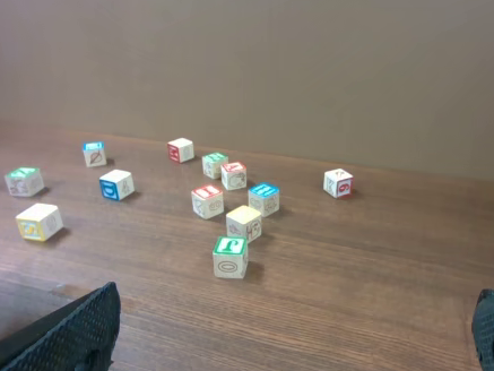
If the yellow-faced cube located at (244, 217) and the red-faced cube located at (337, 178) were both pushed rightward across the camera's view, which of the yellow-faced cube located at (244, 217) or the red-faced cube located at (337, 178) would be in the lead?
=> the red-faced cube
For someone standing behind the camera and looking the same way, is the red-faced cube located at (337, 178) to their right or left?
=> right
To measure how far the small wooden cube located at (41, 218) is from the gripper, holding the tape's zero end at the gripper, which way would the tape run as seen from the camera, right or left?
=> left
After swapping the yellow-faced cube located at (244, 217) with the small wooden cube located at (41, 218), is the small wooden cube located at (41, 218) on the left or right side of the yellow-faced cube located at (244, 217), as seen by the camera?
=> right
